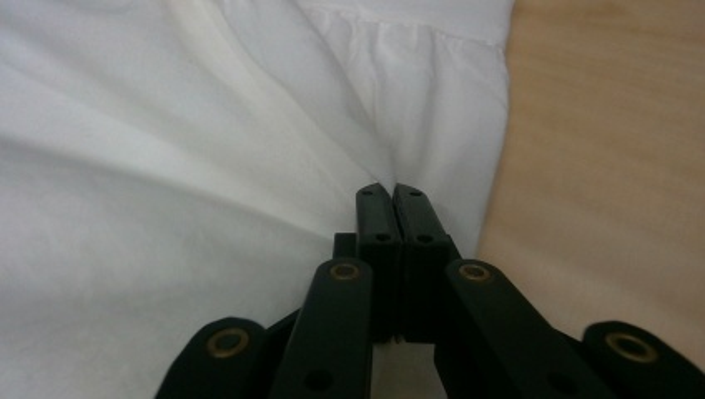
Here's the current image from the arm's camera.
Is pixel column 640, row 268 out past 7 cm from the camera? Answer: yes
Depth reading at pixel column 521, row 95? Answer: 13.3 cm
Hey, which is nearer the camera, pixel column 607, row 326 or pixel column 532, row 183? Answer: pixel column 607, row 326
